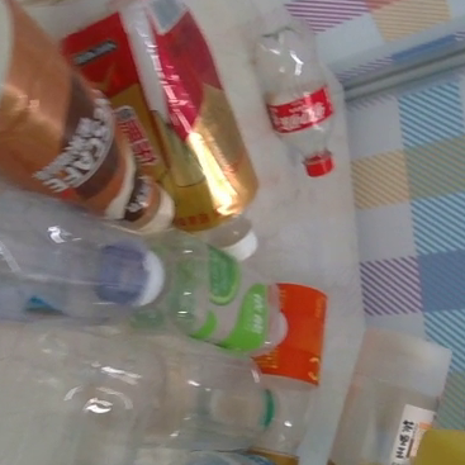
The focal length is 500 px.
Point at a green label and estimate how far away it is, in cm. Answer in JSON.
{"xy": [226, 274], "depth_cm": 29.1}
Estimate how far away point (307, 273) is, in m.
0.57
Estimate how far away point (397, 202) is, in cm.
78.9
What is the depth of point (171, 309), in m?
0.27
